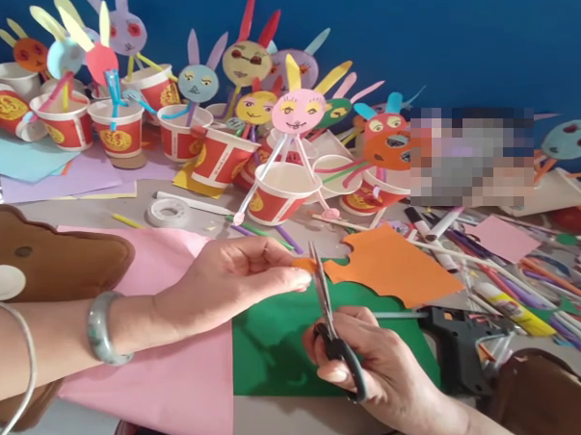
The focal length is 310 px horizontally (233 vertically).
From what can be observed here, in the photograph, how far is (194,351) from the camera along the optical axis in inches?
10.20

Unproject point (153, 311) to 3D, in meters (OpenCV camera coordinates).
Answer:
(-0.091, 0.086, 0.190)

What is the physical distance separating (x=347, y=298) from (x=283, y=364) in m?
0.12

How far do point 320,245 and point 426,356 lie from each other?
0.575 ft

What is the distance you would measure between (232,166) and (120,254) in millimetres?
198

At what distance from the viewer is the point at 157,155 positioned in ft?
1.42

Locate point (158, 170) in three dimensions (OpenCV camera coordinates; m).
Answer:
(-0.187, -0.091, 0.414)

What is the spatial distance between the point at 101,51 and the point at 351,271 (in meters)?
0.43

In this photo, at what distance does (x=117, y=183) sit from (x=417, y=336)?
42.0 centimetres

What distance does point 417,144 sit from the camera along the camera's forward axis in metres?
0.47

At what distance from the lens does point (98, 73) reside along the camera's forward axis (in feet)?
1.00

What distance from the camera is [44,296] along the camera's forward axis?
21.2 centimetres

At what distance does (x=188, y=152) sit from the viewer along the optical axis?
16.48 inches

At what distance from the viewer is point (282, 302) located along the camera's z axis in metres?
0.34

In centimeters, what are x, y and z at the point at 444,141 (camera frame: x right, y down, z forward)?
(18.4, -12.9, 48.0)

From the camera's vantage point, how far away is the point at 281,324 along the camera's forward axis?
1.058 ft

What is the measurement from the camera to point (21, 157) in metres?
0.34

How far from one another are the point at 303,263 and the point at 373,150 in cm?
20.6
